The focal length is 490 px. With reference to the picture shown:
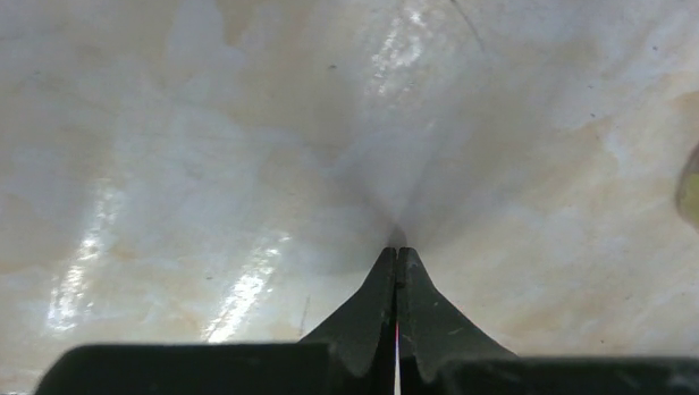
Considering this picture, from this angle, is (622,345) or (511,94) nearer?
(511,94)

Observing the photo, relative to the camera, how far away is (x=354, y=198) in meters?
0.134

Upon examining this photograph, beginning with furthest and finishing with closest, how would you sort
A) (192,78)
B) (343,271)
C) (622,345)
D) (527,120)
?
(622,345) > (343,271) > (527,120) > (192,78)

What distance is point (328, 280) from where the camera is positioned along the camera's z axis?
0.152 metres

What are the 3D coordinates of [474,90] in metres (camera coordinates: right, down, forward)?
(0.031, -0.027, 0.119)

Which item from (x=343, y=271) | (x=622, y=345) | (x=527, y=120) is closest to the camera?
(x=527, y=120)

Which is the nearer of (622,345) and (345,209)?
(345,209)

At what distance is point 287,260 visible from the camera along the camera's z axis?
0.474ft

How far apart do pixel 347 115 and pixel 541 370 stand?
0.304ft

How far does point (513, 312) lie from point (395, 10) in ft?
0.414

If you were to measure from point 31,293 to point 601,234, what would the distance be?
0.173 m

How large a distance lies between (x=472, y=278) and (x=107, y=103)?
0.389 feet

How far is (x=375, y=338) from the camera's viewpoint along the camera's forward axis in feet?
0.267

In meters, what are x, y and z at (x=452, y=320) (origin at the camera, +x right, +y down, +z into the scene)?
(0.019, 0.023, 0.089)

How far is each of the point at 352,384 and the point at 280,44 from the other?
0.261 feet

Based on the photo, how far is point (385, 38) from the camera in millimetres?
107

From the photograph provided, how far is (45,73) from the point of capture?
0.101 meters

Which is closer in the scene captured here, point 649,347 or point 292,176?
point 292,176

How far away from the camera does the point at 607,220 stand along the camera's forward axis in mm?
158

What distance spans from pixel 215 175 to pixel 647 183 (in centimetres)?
13.2

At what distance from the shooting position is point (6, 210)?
0.391ft

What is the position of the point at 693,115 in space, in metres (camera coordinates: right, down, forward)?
(0.103, -0.025, 0.136)

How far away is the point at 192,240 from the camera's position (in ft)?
0.438
